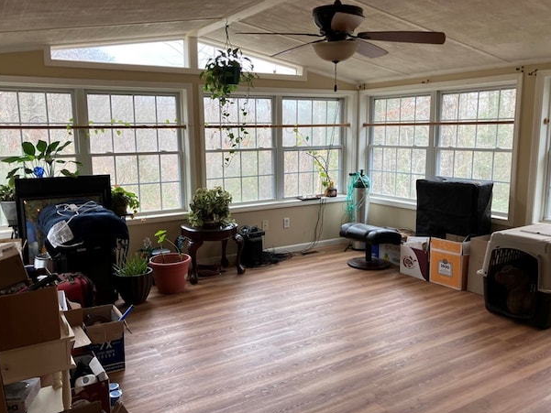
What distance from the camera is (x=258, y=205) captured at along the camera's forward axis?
18.3ft

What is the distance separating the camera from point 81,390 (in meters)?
2.31

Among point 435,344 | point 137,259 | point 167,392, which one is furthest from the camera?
point 137,259

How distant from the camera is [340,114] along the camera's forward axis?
20.5ft

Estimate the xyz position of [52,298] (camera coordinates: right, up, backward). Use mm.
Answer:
(-829, -344, -1755)

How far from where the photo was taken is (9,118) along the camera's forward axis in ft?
14.1

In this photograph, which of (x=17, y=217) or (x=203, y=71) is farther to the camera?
(x=203, y=71)

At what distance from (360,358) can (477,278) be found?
1.79 m

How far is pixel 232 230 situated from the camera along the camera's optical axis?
476 cm

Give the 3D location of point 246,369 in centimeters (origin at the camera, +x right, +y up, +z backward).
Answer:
(-19, -104, -302)

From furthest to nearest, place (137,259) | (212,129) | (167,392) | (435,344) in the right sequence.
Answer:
(212,129) > (137,259) > (435,344) > (167,392)

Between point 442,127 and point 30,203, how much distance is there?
4.23 meters

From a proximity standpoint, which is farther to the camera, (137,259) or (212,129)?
(212,129)

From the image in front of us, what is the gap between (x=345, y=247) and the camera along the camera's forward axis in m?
6.07

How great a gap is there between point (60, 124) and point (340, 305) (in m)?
3.12

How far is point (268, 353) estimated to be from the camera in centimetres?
324

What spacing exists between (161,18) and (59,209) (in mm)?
1792

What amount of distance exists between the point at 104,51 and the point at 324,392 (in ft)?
12.4

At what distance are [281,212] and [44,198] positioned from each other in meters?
2.71

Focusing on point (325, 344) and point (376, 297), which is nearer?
point (325, 344)

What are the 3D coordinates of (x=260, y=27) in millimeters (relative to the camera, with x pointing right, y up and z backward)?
(-141, 1726, -4534)

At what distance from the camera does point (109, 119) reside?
4.74 m

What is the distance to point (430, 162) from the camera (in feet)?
17.8
